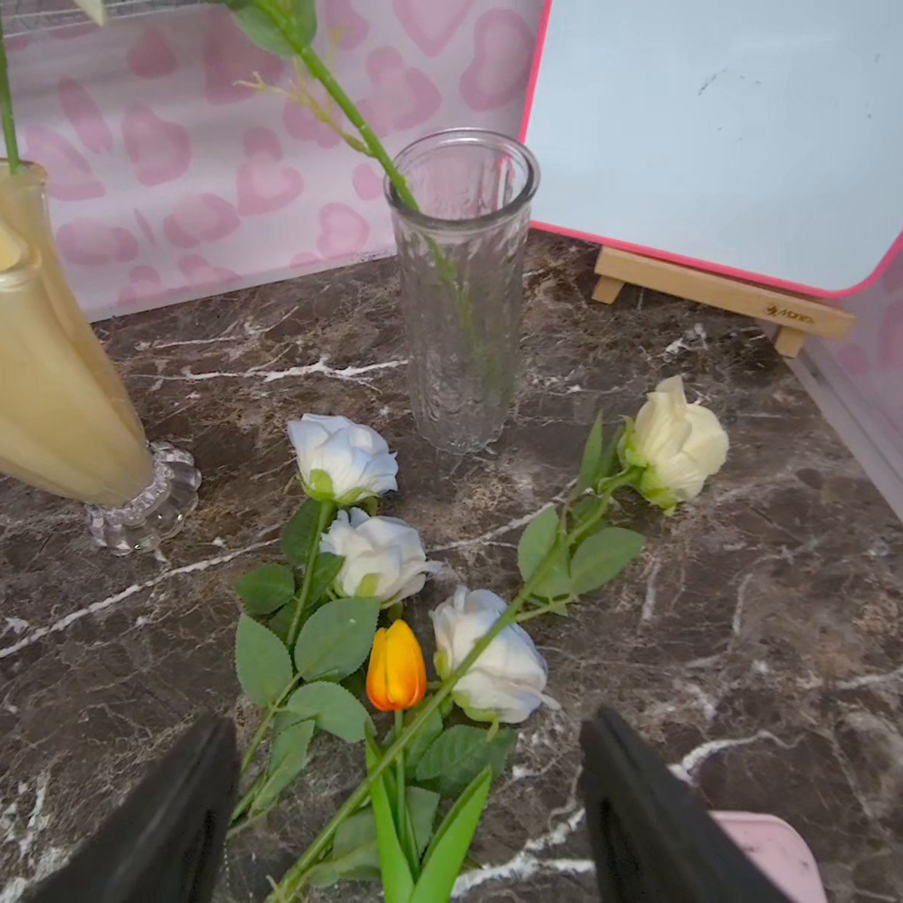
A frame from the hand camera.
In camera coordinates, the orange tulip bud has a depth of 28.9 centimetres.
In camera coordinates, the cream rose has a depth of 32.6 centimetres.
The distance separating the cream rose at x=676, y=442 and the orange tulip bud at x=394, y=664 is roughly 21.9 centimetres.
The true width of the orange tulip bud is 3.2 centimetres.
